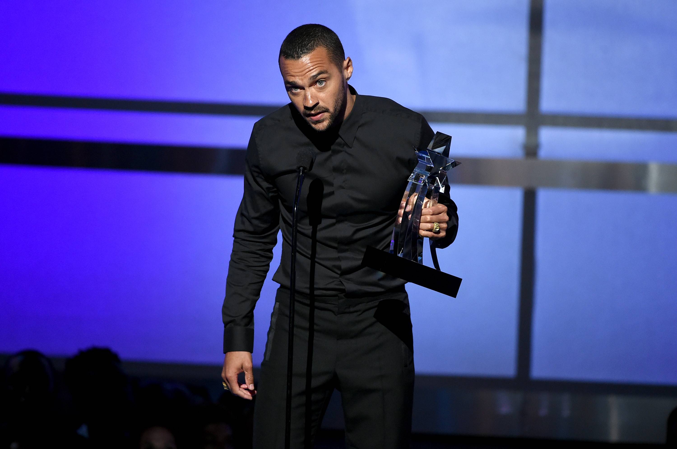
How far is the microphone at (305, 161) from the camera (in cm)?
1595.3
